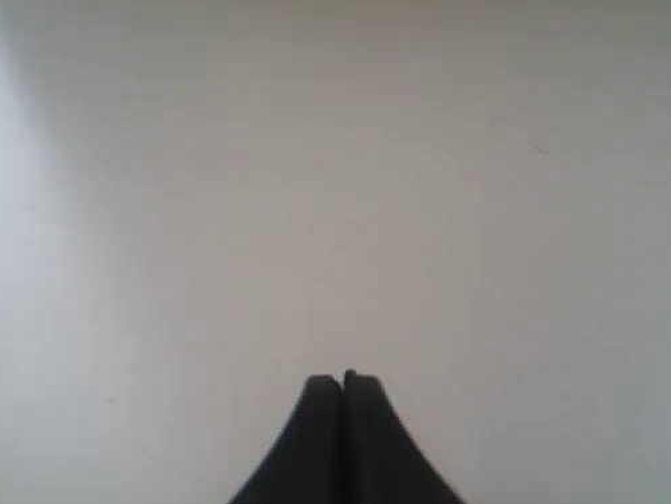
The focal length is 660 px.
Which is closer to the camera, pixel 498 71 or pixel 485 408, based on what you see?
pixel 485 408

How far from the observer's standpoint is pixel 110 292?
0.326 metres

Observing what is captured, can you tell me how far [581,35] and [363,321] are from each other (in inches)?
13.39

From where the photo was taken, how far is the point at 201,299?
0.317 meters

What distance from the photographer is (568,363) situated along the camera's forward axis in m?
0.273

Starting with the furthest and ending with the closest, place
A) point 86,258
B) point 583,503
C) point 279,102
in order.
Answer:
point 279,102 > point 86,258 > point 583,503

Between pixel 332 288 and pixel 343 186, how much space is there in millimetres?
86

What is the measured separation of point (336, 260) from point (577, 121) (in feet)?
0.635

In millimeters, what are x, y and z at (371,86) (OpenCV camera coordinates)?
(26, -119, 474)

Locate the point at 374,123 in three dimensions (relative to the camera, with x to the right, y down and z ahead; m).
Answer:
(0.026, -0.084, 0.434)

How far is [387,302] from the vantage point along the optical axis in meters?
0.307

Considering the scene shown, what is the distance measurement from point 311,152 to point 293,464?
0.340 m

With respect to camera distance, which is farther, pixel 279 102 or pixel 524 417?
pixel 279 102

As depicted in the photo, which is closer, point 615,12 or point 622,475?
point 622,475

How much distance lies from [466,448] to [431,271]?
98 millimetres

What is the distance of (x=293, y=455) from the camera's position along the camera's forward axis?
0.088 m

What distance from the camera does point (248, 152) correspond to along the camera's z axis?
1.372ft

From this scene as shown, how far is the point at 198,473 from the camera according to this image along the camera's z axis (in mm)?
245

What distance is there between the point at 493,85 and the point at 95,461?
35.1 centimetres

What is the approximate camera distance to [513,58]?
0.490 meters

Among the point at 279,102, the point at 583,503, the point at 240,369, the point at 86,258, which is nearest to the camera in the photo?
the point at 583,503

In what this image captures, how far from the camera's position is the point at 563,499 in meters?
0.229

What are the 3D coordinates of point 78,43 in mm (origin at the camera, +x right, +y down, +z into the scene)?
(-221, -179, 568)
